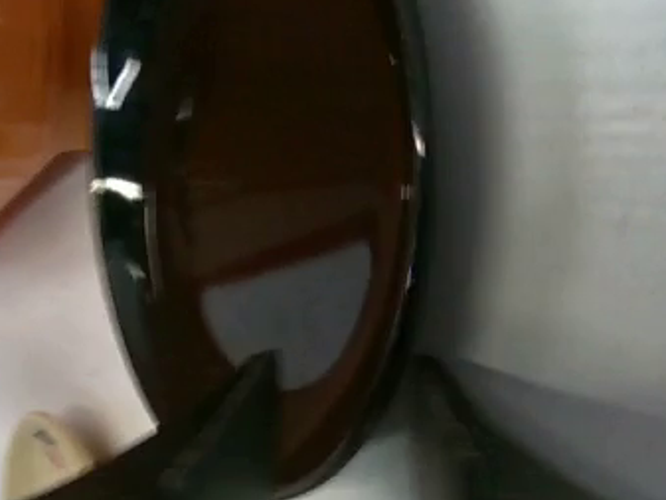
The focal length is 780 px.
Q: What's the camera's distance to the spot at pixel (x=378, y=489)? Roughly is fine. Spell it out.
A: sixteen centimetres
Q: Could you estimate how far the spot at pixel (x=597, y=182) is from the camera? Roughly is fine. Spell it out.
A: eleven centimetres
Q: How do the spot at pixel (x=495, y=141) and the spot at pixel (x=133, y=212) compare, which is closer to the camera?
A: the spot at pixel (x=495, y=141)
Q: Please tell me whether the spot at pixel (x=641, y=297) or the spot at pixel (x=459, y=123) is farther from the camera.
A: the spot at pixel (x=459, y=123)
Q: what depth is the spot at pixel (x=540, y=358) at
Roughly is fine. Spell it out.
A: twelve centimetres
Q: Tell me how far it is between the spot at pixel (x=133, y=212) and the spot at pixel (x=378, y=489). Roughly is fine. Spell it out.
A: eleven centimetres
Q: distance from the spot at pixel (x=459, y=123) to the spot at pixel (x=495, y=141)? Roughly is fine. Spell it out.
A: one centimetre
